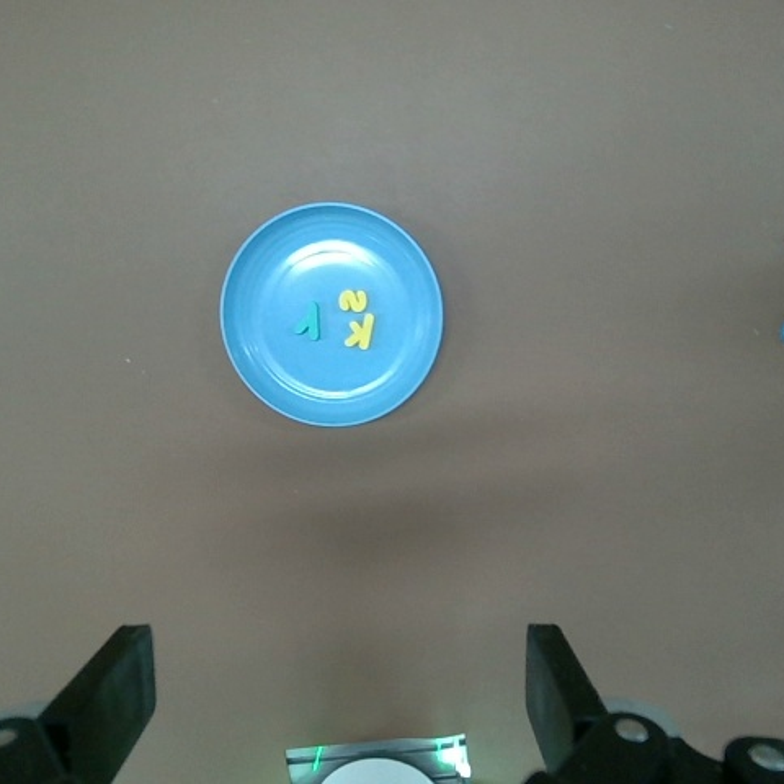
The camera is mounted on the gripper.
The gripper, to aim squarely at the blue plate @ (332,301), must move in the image up.
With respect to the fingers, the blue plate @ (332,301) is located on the left.
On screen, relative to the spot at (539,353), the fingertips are lower.
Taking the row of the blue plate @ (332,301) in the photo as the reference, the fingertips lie below it.
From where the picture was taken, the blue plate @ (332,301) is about 58 cm away.
